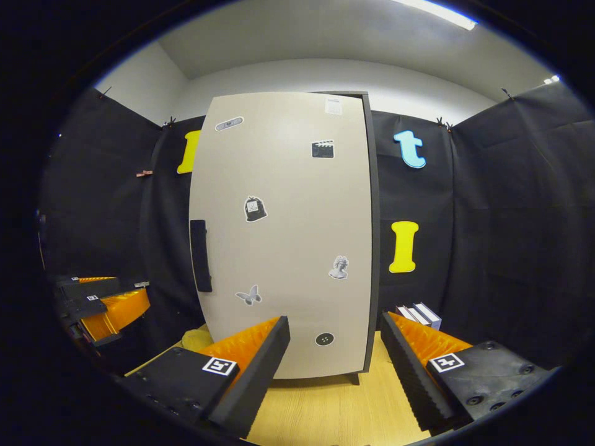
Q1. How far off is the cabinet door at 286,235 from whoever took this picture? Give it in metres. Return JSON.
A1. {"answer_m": 0.334}

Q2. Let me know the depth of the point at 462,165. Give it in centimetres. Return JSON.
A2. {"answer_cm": 75.9}

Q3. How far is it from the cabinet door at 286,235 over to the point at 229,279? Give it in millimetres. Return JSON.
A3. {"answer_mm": 135}

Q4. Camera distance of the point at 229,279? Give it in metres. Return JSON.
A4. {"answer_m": 0.322}

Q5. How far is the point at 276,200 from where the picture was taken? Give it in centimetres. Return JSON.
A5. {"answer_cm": 33.4}

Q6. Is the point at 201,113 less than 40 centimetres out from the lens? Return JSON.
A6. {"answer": false}

